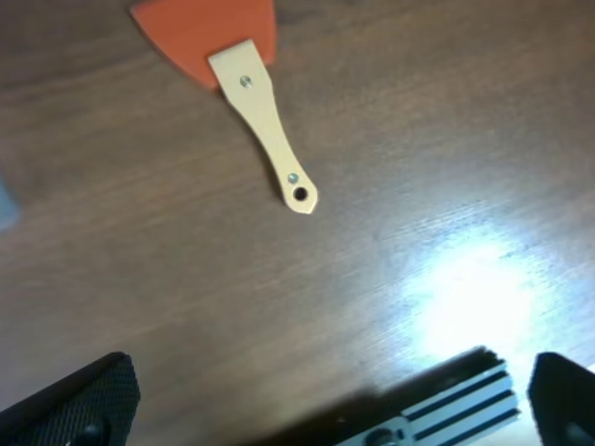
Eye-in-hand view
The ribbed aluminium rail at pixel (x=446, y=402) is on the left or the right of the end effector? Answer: Right
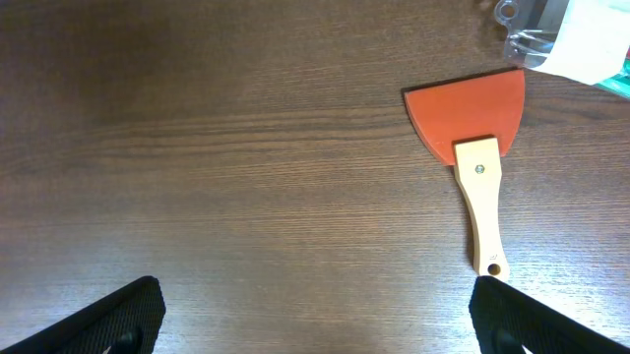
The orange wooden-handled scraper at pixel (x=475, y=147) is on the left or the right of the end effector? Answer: Right
